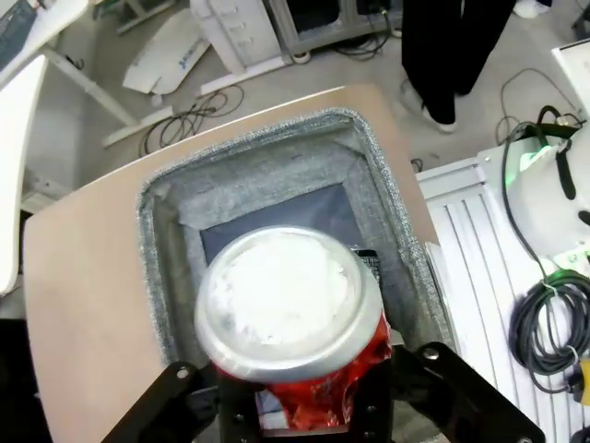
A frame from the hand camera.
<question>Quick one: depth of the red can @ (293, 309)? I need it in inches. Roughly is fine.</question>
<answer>3</answer>
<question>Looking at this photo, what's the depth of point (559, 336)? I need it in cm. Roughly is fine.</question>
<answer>36</answer>
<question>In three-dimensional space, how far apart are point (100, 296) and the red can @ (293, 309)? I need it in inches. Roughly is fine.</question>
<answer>15</answer>
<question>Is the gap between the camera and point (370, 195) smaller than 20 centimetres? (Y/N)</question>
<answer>N</answer>
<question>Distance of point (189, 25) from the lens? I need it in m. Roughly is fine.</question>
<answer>1.60</answer>
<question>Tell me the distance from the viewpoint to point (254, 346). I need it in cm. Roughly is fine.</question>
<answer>8</answer>
